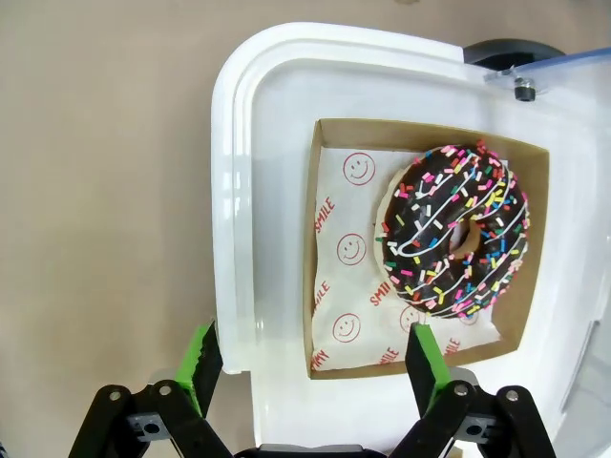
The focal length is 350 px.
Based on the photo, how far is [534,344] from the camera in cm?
23.2

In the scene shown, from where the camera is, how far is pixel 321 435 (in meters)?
0.218

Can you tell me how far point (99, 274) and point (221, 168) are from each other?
0.339ft

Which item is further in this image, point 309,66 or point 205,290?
point 205,290

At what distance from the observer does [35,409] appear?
192 millimetres

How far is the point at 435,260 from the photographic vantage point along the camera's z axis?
0.513 feet

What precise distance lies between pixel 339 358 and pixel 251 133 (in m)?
0.141

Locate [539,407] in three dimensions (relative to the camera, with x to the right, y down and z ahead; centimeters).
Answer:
(22.7, 16.6, 25.0)

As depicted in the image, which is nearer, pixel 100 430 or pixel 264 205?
pixel 100 430

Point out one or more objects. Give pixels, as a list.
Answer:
- chocolate sprinkled donut (458, 243)

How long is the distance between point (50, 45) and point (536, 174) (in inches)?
12.07

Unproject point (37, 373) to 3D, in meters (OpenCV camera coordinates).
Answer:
(-0.199, 0.102, 0.186)

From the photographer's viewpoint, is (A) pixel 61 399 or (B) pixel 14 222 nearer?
(B) pixel 14 222

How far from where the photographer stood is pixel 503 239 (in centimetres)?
16.2

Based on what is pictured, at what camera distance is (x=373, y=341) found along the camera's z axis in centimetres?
20.7

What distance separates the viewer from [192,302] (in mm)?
191

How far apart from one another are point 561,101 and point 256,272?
23.2cm

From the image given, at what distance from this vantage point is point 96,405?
8.7cm
